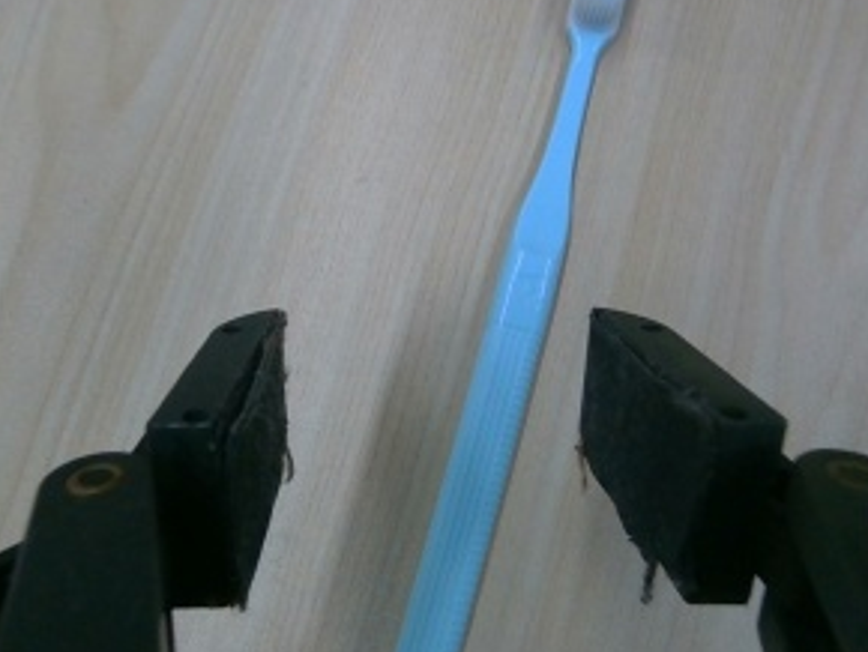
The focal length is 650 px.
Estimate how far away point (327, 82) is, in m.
0.165
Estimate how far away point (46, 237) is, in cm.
16.5
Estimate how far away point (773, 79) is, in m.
0.153
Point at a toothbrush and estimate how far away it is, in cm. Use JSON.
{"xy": [486, 447], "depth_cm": 14.4}
